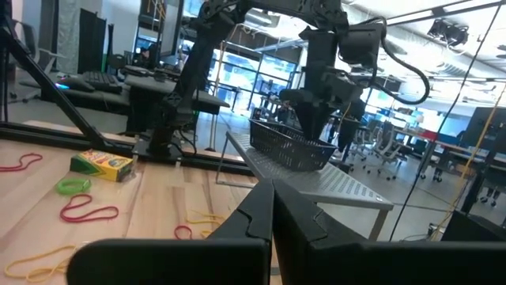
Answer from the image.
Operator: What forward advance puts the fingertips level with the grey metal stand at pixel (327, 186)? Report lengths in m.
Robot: 0.267 m
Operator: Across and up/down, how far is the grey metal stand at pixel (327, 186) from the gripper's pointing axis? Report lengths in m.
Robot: 0.112 m right, then 0.151 m down
